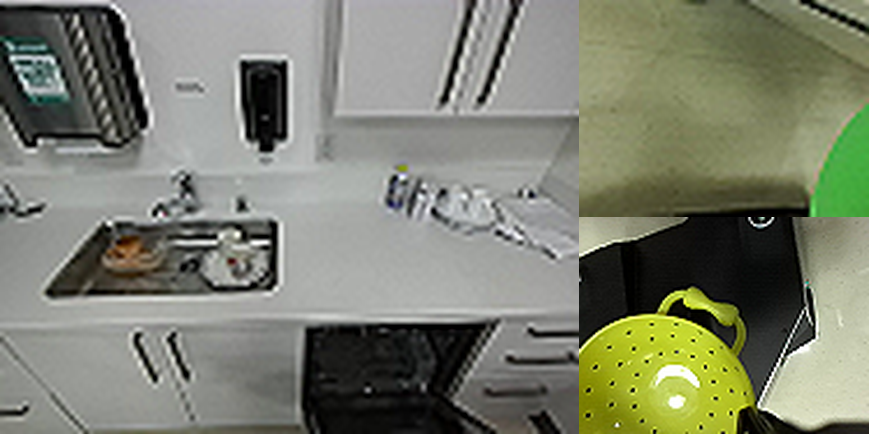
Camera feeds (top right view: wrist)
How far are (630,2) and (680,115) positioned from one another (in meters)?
0.29

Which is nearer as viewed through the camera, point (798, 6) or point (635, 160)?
point (798, 6)

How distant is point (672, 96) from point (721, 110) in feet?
0.43

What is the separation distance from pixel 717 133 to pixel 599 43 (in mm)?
335

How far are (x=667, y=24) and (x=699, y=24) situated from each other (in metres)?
0.09

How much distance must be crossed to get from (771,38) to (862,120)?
1047 millimetres

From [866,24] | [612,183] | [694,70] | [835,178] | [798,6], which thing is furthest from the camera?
[694,70]

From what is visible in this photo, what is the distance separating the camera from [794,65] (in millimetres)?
1179

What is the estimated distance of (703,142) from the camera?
98.1 centimetres

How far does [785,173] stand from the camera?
3.496 feet

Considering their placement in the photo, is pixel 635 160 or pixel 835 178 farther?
pixel 635 160

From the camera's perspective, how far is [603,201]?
84.7 centimetres

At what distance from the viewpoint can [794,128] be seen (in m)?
1.12

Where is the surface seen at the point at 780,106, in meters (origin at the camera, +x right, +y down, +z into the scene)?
(0.156, -0.006, 1.118)

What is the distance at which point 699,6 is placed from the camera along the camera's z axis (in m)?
1.07

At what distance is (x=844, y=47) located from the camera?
21.41 inches

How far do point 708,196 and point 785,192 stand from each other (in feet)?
0.72

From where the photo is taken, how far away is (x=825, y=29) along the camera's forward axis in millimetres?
576

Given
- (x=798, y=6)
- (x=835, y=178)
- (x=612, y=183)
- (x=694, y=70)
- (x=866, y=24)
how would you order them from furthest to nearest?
(x=694, y=70) > (x=612, y=183) > (x=798, y=6) > (x=866, y=24) > (x=835, y=178)

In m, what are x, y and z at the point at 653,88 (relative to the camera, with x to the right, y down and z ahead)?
(-0.159, -0.046, 0.961)

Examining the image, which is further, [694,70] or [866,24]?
[694,70]

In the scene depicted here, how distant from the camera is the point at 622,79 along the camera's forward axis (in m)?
0.93

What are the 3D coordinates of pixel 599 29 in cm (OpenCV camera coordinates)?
(-27.2, -17.4, 94.0)
